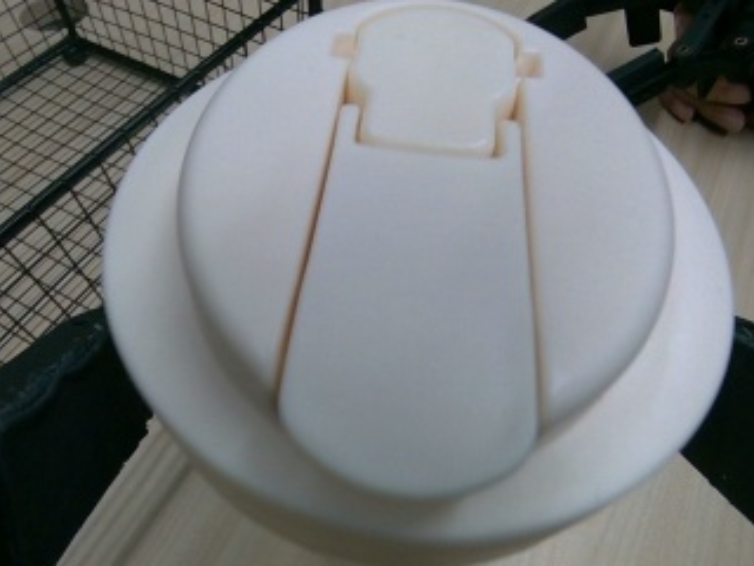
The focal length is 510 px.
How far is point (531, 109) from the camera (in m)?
0.07
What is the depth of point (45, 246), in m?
0.27
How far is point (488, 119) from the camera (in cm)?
6.4
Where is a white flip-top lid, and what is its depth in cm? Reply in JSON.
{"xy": [418, 288], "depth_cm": 5.5}
